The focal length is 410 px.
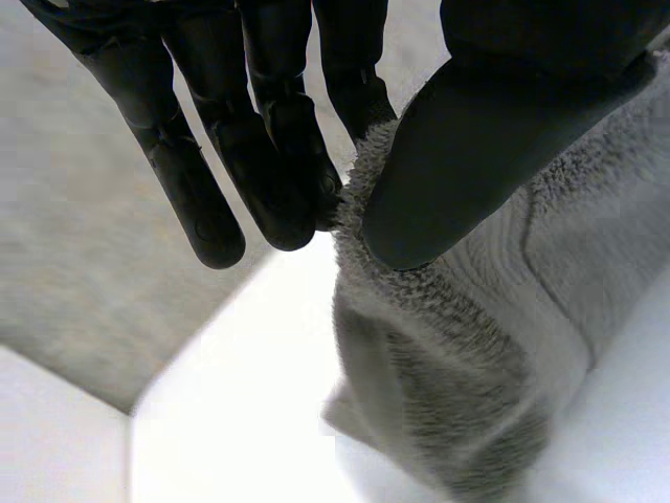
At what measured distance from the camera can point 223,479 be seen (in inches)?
15.24

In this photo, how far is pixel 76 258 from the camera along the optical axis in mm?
587

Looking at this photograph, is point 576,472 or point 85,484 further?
point 85,484

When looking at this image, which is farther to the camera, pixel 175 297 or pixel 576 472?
pixel 175 297

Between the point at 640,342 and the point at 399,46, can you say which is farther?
the point at 399,46

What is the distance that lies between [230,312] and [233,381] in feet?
0.563

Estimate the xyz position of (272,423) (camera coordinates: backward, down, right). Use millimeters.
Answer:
(-394, 162, -61)

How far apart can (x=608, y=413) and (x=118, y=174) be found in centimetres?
62.3

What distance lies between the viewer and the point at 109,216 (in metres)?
0.594

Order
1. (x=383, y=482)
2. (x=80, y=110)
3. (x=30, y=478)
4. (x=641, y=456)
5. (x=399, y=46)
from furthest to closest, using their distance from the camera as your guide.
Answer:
1. (x=399, y=46)
2. (x=80, y=110)
3. (x=30, y=478)
4. (x=383, y=482)
5. (x=641, y=456)

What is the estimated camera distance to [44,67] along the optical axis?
526mm

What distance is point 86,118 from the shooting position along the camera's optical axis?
557mm

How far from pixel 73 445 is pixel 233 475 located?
253 millimetres

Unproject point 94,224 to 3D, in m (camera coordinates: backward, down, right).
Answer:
(-0.588, -0.044, -0.348)

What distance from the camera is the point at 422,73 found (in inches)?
30.48

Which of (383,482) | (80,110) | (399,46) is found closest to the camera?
(383,482)

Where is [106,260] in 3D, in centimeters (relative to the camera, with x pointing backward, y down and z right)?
(-60.4, 0.8, -34.0)

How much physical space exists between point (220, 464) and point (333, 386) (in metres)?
0.146

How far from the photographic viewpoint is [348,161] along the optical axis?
2.438 ft

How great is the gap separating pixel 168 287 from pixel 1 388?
237 millimetres

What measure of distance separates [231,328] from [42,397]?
252 mm

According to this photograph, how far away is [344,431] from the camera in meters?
0.329

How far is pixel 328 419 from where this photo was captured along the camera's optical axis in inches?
13.78
